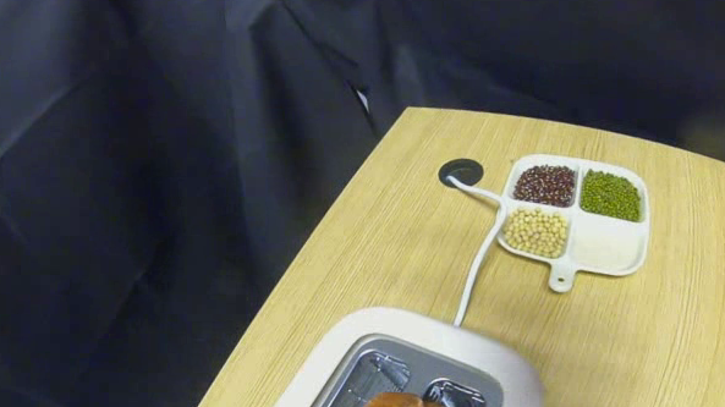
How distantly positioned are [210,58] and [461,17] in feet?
1.485

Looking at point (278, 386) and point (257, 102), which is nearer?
point (278, 386)

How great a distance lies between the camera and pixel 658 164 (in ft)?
1.259

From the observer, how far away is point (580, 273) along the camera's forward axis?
12.87 inches

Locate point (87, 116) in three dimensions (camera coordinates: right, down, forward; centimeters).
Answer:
(-44.4, -20.1, 54.5)

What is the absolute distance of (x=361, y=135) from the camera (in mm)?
896

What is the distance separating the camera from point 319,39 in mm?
759

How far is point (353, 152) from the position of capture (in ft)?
2.967

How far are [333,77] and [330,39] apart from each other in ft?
0.323

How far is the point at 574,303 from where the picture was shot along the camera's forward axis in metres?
0.307

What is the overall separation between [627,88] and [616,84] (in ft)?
0.060

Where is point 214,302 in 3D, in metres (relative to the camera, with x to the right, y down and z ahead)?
(-0.312, 0.226, 0.777)

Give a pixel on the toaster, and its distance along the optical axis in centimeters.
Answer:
[501,383], 14.2 centimeters

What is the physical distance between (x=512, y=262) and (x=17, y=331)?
0.728 metres

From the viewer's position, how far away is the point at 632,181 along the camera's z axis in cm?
36.6

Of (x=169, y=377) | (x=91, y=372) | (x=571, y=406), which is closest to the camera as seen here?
(x=571, y=406)

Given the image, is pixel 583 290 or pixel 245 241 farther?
pixel 245 241

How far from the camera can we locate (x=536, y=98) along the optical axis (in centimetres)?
64.3
